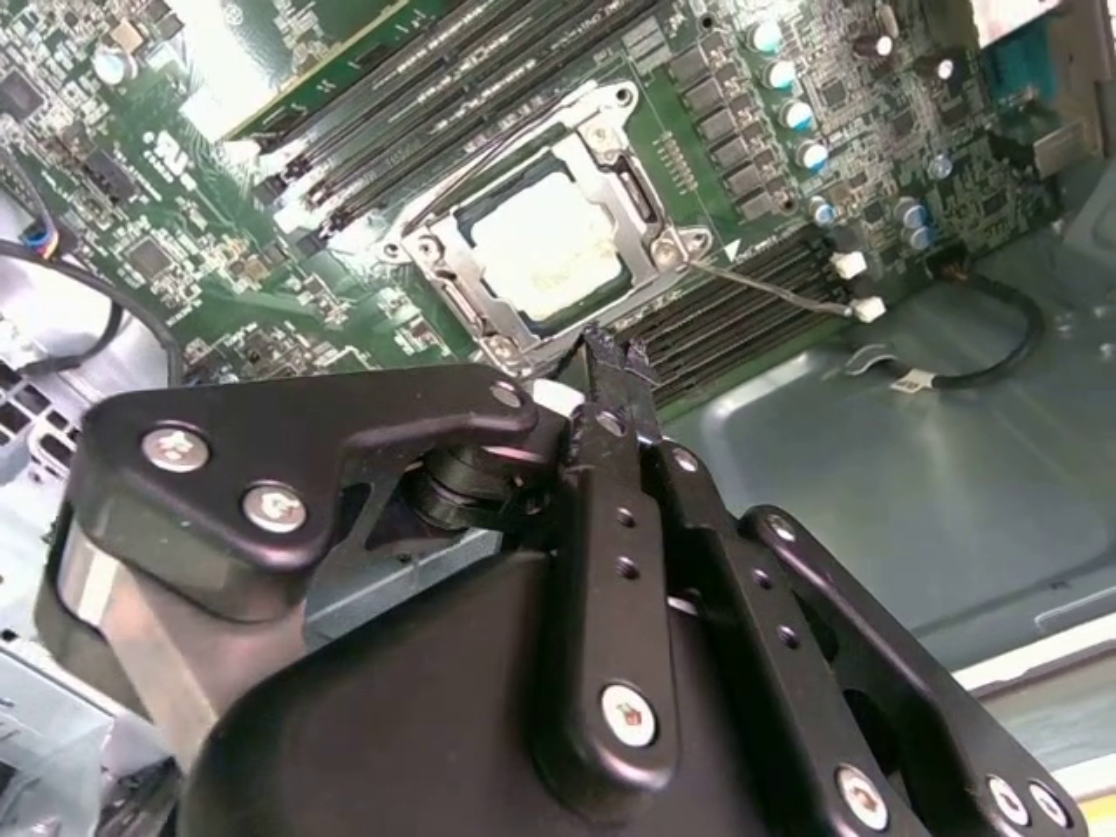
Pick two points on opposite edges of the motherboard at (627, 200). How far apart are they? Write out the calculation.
True size ≈ 34.9 cm
Edge pixels: (46, 200), (1055, 200)
Size in pixels = 1055 - 46 = 1009 px
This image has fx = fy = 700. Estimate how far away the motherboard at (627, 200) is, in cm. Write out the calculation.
Depth = focal length × true size / size in pixels = 700 × 34.9 / 1009 = 24.2 cm
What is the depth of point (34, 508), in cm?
19.9
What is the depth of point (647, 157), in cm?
23.0
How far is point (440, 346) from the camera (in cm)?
26.5
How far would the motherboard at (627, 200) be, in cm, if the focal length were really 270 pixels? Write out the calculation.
Depth = focal length × true size / size in pixels = 270 × 34.9 / 1009 = 9.3 cm
